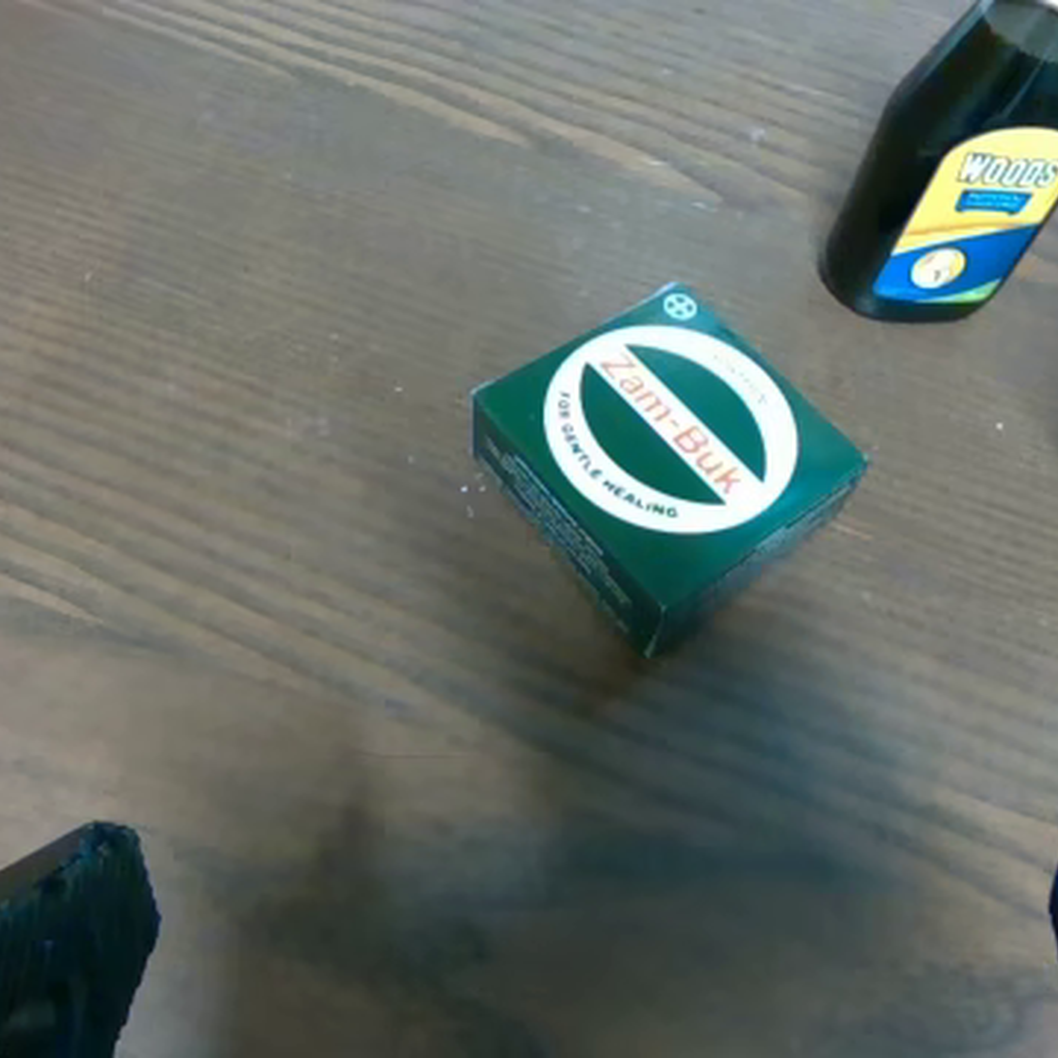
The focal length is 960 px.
Ignore everything else; how wide is the green Zam-Buk box at (668, 462)?
0.065 metres, roughly.
From this vantage point, how far off is the small dark bottle at (983, 160)?
Somewhere near 0.225 metres.
